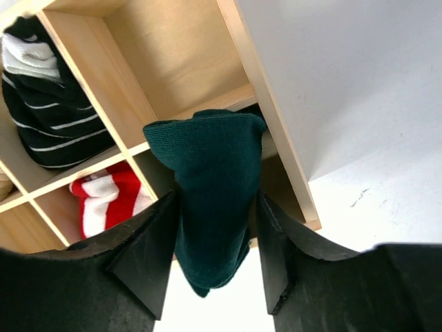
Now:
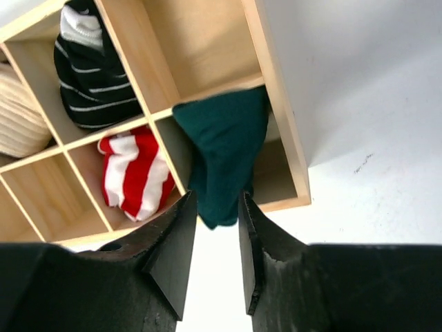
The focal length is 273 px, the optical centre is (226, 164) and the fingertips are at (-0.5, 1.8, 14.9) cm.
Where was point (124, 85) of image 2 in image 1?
[91, 117]
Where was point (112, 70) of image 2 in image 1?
[75, 102]
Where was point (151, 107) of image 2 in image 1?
[126, 139]
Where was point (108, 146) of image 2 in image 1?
[82, 190]
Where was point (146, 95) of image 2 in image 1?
[119, 125]
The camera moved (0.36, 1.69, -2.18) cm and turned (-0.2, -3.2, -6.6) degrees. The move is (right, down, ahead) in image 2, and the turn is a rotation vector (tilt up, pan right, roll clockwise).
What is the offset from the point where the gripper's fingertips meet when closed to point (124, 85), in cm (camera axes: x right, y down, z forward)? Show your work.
Same point in image 1: (91, 117)
Lens distortion: small
Without the rotation = (91, 117) rotated by (0.2, 3.2, 6.6) degrees = (115, 103)
Shift in y = 103 − 85 = 18 px
Pixels from centre = 103 − 164 = -61 px
Depth = (focal length × move down − pixels from centre × move ahead) ÷ shift = (273 × 1.69 − (-61) × (-2.18)) ÷ 18 = (461.37 − 132.98) ÷ 18 = 328.39 ÷ 18 = 18.2 cm
Right of the camera = (x − centre x) × depth ÷ focal length = (124 − 226) × 18.2 ÷ 273 = -6.8 cm
Down from the camera = (y − centre y) × depth ÷ focal length = (85 − 164) × 18.2 ÷ 273 = -5.3 cm
From the fingertips = (right, down, depth) − fingertips = (-6.8, -5.3, 18.2) − (-0.5, 1.8, 14.9) = (-6.3, -7.1, 3.3) cm
Between the fingers? no
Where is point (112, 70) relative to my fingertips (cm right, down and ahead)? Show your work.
Same point in image 1: (75, 102)
Lens distortion: small
Without the rotation = (75, 102) rotated by (0.2, 3.2, 6.6) degrees = (102, 87)
Shift in y = 87 − 70 = 17 px
Pixels from centre = 87 − 164 = -77 px
Depth = (focal length × move down − pixels from centre × move ahead) ÷ shift = (273 × 1.69 − (-77) × (-2.18)) ÷ 17 = (461.37 − 167.86) ÷ 17 = 293.51 ÷ 17 = 17.3 cm
Right of the camera = (x − centre x) × depth ÷ focal length = (112 − 226) × 17.3 ÷ 273 = -7.2 cm
Down from the camera = (y − centre y) × depth ÷ focal length = (70 − 164) × 17.3 ÷ 273 = -6.0 cm
From the fingertips = (right, down, depth) − fingertips = (-7.2, -6.0, 17.3) − (-0.5, 1.8, 14.9) = (-6.7, -7.8, 2.4) cm
Between the fingers? no
